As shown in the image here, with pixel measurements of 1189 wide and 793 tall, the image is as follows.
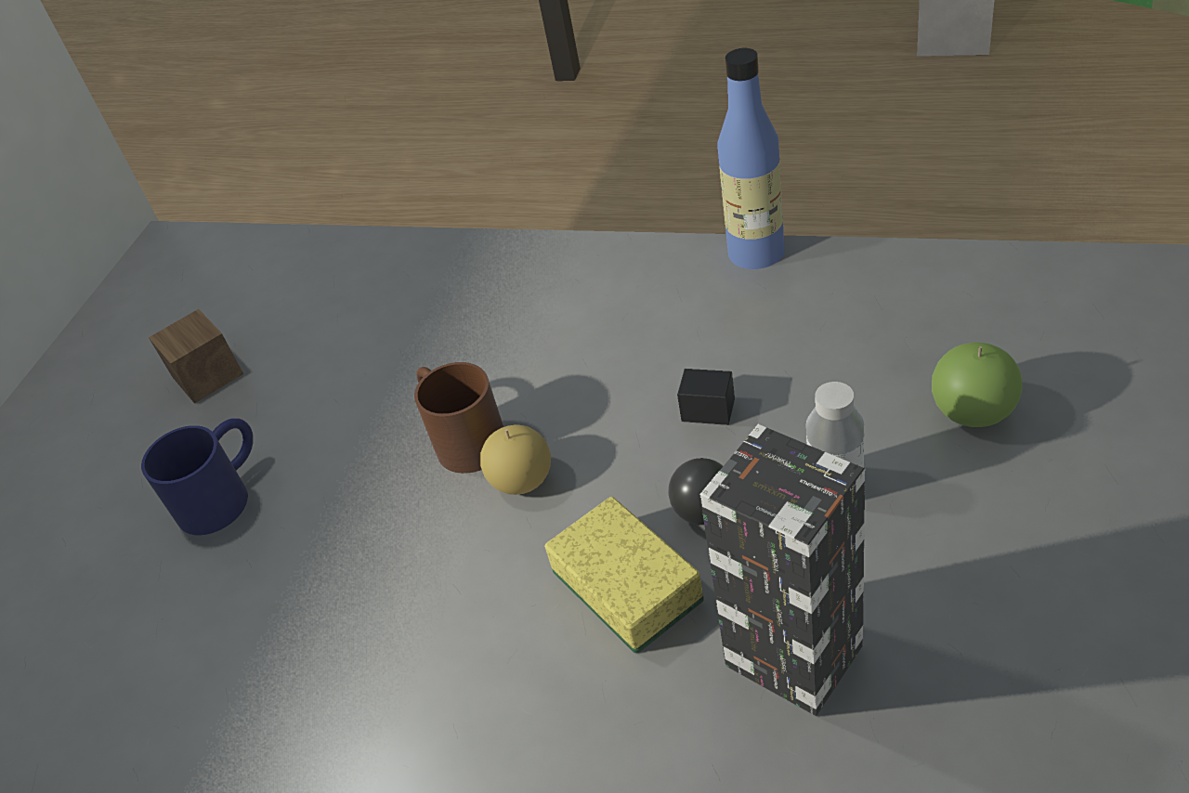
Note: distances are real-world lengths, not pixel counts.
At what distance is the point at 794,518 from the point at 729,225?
53.6 centimetres

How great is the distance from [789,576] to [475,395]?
439 millimetres

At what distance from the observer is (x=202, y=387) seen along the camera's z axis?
1181 millimetres

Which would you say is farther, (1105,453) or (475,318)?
(475,318)

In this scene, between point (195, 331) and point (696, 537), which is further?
point (195, 331)

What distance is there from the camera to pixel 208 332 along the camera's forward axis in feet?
3.833

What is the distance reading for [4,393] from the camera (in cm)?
123.7

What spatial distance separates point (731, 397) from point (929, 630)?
0.285 meters

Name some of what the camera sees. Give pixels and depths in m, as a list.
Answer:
- bottle (750, 169): 1.101 m
- sponge (625, 574): 0.896 m

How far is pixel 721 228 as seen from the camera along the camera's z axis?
2.681 m

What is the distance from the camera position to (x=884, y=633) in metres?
0.865

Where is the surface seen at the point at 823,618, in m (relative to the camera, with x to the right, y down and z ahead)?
(0.153, 0.149, 0.756)

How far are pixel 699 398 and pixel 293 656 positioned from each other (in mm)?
415

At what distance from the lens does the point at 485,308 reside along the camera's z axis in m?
1.217

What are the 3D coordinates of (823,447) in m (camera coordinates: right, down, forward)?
(0.184, 0.041, 0.908)

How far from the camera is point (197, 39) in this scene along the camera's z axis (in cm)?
388.5

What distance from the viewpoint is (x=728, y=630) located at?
82.4cm

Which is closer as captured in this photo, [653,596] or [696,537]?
[653,596]
